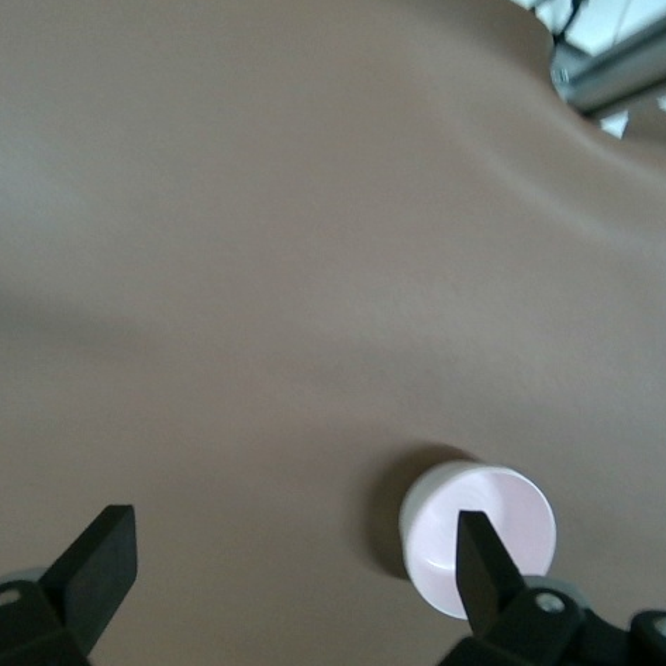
[request] Exercise: find the lateral displacement from the fingertips to the white bowl at 449,489. (Unit: inches) Round it. Don't use digits.
[reply] right four inches
[request] what's the forward distance to the white bowl at 449,489 from the fingertips along the gripper's axis
(Unit: inches) Round it. Don't use digits.
[reply] ten inches
